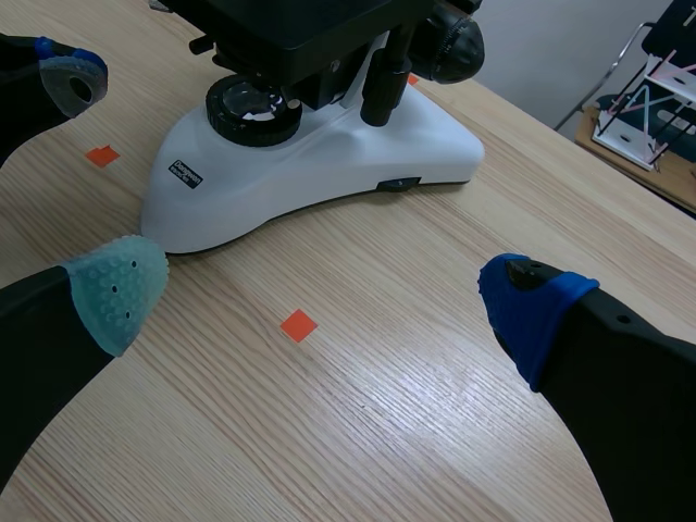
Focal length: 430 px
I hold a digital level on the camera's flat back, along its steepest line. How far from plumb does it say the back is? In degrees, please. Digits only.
57
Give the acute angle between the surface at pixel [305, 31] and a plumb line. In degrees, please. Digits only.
77
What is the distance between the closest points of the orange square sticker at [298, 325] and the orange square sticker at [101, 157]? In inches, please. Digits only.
7.7
